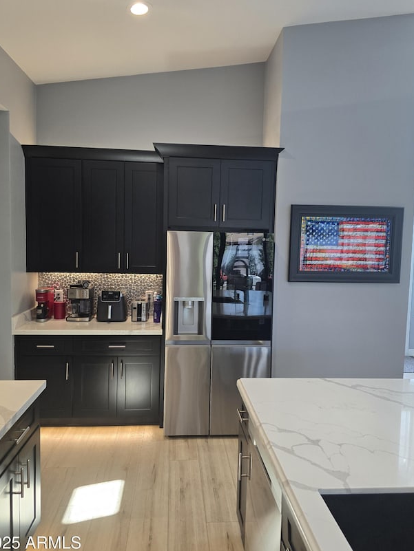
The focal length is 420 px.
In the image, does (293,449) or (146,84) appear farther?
(146,84)

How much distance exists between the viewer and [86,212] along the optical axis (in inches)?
149

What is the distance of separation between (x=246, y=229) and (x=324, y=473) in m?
2.47

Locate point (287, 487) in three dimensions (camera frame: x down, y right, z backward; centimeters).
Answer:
(64, 24, -125)

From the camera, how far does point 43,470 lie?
116 inches

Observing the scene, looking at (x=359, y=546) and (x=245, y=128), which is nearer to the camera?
(x=359, y=546)

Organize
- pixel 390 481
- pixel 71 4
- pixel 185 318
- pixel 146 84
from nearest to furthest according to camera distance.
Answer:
pixel 390 481, pixel 71 4, pixel 185 318, pixel 146 84

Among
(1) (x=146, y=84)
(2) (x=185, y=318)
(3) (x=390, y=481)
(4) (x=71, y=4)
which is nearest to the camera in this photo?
(3) (x=390, y=481)

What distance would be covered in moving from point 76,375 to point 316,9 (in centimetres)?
354

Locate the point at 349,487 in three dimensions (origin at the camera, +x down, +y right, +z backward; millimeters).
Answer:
(632, 425, -1245)

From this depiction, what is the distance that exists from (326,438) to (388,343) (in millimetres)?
2424

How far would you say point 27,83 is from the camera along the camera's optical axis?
12.4 feet

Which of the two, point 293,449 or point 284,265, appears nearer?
point 293,449

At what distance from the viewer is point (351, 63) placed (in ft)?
11.5

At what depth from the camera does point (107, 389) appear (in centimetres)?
366

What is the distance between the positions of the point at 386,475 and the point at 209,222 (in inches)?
99.0

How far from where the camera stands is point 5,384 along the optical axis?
2033 millimetres

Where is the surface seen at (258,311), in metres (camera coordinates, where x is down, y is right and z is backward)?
(0.30, 0.43, -3.47)

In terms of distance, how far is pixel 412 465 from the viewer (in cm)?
139

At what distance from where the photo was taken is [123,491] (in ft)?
8.93

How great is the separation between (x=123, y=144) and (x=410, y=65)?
105 inches

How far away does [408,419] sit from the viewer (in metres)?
1.74

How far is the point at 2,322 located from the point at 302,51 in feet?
11.0
